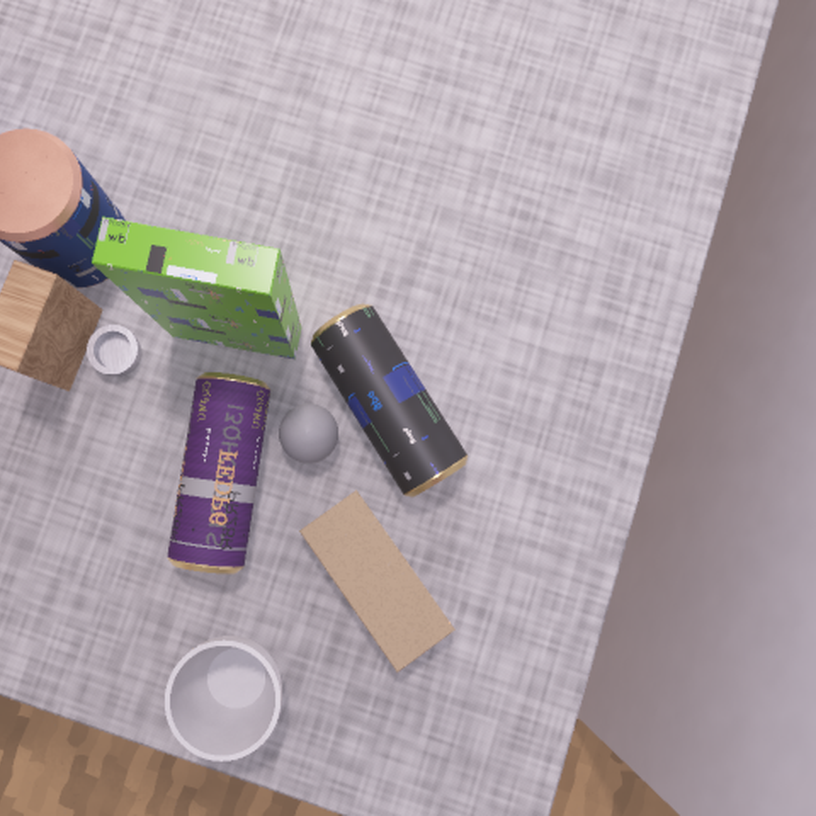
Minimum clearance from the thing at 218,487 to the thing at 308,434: 1.0 cm
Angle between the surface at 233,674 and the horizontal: 0 degrees
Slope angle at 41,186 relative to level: 0 degrees
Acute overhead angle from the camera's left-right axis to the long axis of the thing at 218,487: 83 degrees
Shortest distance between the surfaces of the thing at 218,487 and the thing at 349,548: 3.5 cm
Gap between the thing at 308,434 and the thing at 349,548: 3.1 cm
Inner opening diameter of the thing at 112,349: 2.8 cm
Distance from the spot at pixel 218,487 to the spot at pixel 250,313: 12.8 cm
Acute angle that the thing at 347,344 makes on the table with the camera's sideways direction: 58 degrees
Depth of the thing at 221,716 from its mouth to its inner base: 5.8 cm
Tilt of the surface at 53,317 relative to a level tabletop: 90 degrees
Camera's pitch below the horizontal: 82 degrees
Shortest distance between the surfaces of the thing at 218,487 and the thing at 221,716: 4.0 cm
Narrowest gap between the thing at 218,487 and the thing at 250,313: 2.5 cm
